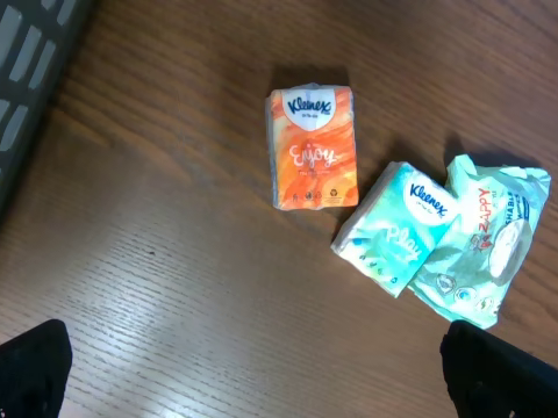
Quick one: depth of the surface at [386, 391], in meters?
0.289 meters
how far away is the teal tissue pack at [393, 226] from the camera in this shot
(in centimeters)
24.5 centimeters
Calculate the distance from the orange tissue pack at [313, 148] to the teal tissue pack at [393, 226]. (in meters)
0.072 meters
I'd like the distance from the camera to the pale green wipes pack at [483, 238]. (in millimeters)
254 millimeters
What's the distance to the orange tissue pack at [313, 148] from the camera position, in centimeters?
23.3 centimeters
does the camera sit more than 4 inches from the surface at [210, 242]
Yes
